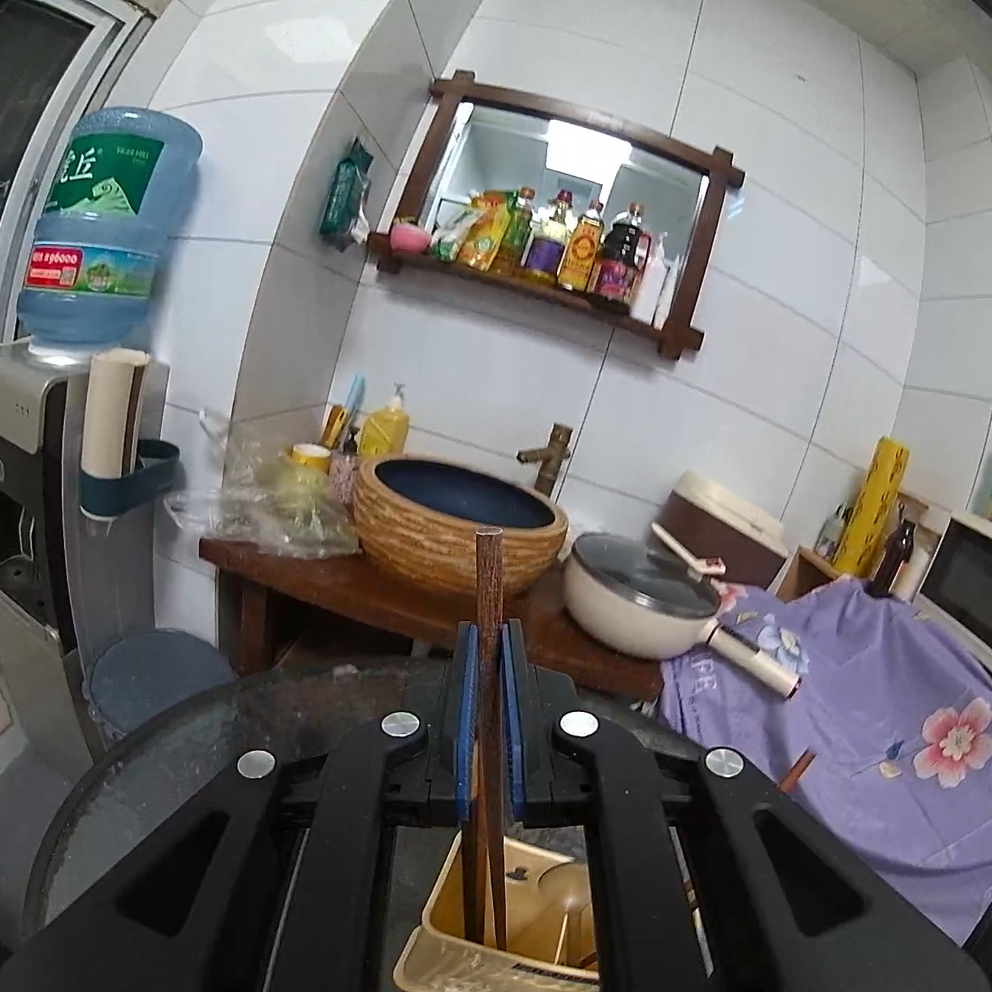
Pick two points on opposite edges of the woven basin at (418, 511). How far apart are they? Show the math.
True size ≈ 34.2 cm
Edge pixels: (353, 501), (555, 557)
Apparent size = sqrt((555 - 353)^2 + (557 - 501)^2) = 210 px
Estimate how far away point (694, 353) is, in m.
0.974
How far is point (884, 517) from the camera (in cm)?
84.9
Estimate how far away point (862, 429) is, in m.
0.980
